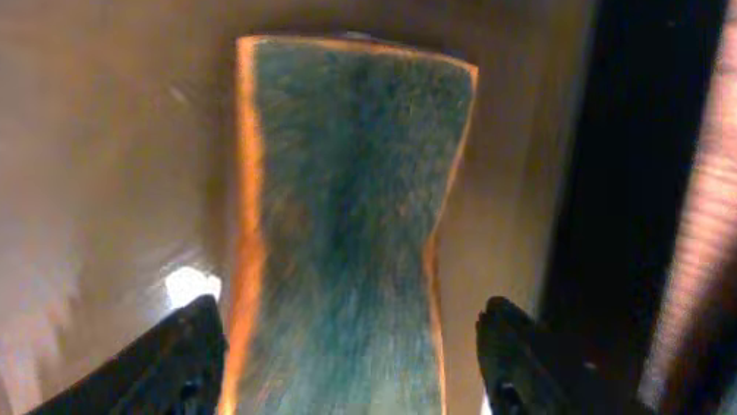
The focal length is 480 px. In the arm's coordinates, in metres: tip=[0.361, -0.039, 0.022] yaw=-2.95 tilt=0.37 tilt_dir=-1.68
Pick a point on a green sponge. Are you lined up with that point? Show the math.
Green sponge: at (347, 225)
Where the gripper would land: (344, 311)
Error right in the picture ≈ 0.000 m
Error up in the picture ≈ 0.018 m
Picture right, in the arm's axes = (cos(yaw), sin(yaw)) = (cos(-2.95), sin(-2.95)) = (-0.982, -0.190)
Picture up, in the arm's axes = (-sin(yaw), cos(yaw)) = (0.190, -0.982)
Move = error right * picture right + error up * picture up = 0.000 * (-0.982, -0.190) + 0.018 * (0.190, -0.982) = (0.003, -0.018) m
New position = tip + move = (0.361, -0.039) + (0.003, -0.018) = (0.364, -0.057) m
Distance to move = sqrt(0.003^2 + (-0.018)^2) = 0.018 m
Lined up (within 0.02 m)? 0.018 < 0.02, so yes
